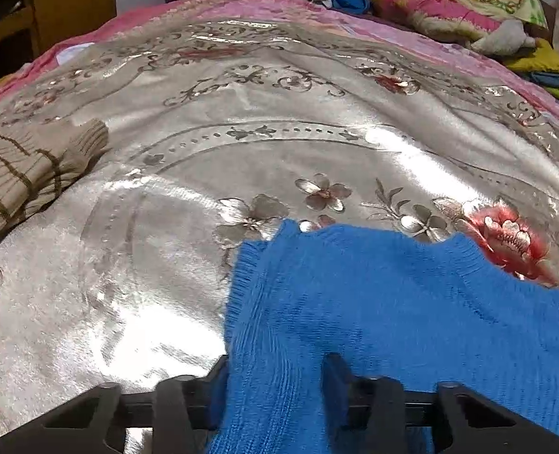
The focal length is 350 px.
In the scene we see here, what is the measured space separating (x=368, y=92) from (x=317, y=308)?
33.6 centimetres

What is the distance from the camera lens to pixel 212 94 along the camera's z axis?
33.9 cm

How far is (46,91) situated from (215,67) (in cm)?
24.9

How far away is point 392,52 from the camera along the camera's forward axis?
56.3cm

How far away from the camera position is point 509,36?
39.67 inches

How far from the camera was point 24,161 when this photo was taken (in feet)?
0.728

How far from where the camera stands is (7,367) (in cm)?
13.3

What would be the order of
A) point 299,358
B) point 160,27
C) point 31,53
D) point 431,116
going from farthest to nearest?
point 31,53
point 160,27
point 431,116
point 299,358

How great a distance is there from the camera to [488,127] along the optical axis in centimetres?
39.2

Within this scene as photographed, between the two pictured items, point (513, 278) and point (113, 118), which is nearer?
point (513, 278)

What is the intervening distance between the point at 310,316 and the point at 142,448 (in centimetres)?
8.8

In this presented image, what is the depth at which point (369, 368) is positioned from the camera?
0.424 ft

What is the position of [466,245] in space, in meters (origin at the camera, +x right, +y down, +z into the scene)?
(0.132, 0.010, 0.224)

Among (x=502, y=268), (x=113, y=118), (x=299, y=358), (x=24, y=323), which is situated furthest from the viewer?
(x=113, y=118)

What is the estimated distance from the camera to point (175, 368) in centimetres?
15.1

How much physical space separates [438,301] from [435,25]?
1356mm

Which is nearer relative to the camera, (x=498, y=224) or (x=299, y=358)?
(x=299, y=358)

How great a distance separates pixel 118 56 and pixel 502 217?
553mm

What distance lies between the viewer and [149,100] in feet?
1.143

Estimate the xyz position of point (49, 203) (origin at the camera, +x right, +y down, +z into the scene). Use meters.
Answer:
(-0.170, -0.024, 0.221)

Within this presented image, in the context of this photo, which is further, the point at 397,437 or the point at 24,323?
the point at 24,323

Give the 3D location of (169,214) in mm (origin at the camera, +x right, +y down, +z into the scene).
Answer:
(-71, -9, 220)

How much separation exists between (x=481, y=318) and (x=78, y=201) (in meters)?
0.280
